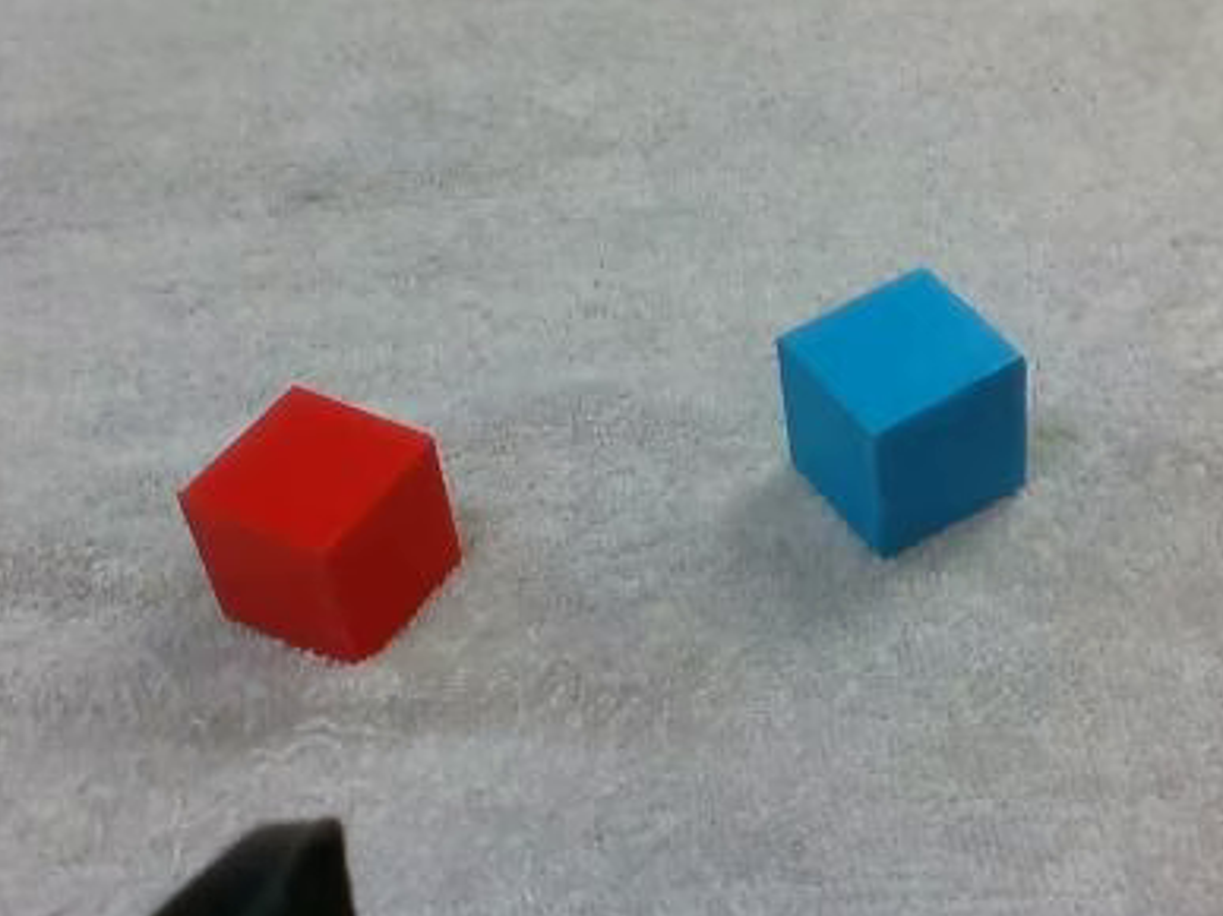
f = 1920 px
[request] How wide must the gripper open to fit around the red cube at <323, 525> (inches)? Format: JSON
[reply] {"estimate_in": 2.4}
